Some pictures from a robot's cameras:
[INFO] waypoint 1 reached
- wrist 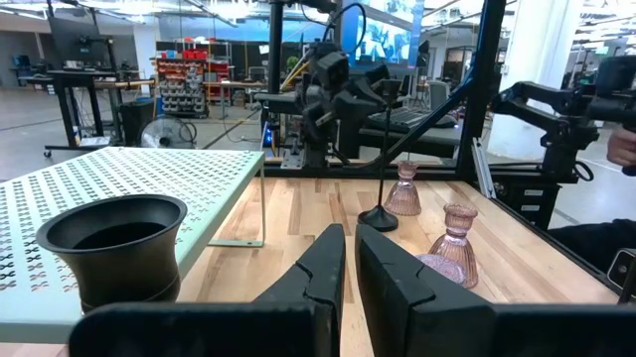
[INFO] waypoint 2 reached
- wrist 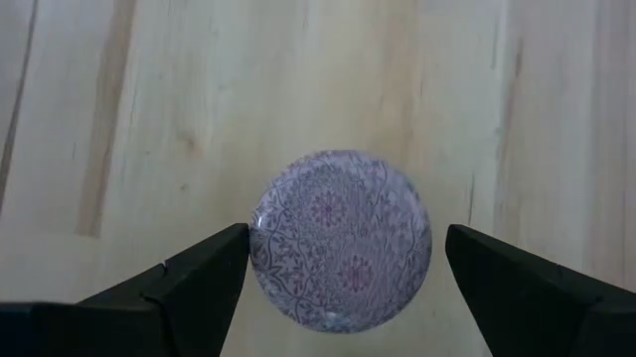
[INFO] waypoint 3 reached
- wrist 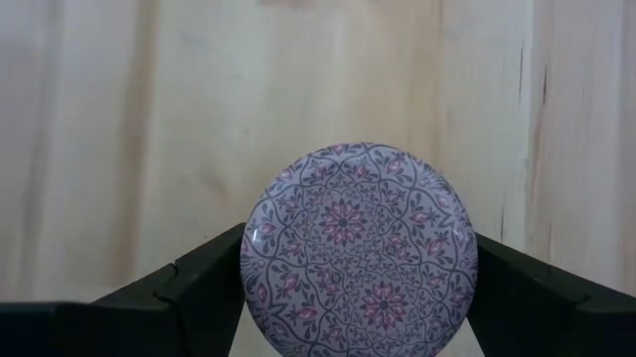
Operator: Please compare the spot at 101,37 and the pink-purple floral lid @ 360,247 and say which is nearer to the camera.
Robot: pink-purple floral lid @ 360,247
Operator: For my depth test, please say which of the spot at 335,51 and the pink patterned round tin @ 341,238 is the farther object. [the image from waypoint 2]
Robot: spot at 335,51
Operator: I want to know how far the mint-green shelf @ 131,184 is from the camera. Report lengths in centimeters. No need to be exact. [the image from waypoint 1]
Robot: 31
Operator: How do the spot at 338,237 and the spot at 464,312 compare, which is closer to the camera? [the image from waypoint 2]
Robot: spot at 338,237
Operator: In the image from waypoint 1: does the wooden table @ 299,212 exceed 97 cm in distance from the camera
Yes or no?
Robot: No.
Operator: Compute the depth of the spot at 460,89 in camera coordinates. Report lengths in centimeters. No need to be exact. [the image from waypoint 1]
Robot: 72
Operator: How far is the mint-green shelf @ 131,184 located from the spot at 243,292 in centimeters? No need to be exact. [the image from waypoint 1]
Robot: 16
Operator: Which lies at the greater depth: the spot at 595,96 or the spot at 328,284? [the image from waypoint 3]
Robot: spot at 595,96
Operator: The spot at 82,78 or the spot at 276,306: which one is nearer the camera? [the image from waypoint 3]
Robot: spot at 276,306
